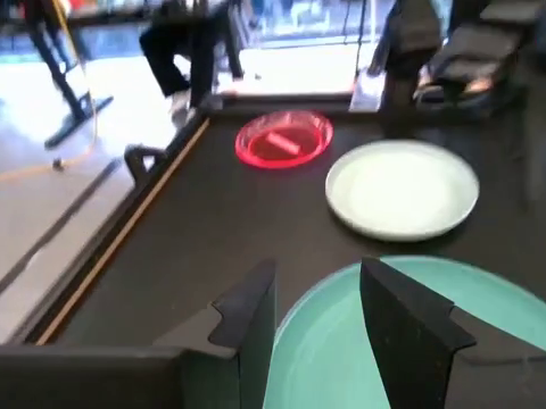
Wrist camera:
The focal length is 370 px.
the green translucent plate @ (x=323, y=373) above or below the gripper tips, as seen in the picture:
below
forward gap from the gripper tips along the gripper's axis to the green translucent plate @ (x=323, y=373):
0.15 metres
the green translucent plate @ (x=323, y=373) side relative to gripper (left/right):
right
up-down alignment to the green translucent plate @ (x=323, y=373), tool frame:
0.18 metres down
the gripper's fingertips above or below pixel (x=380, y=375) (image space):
above
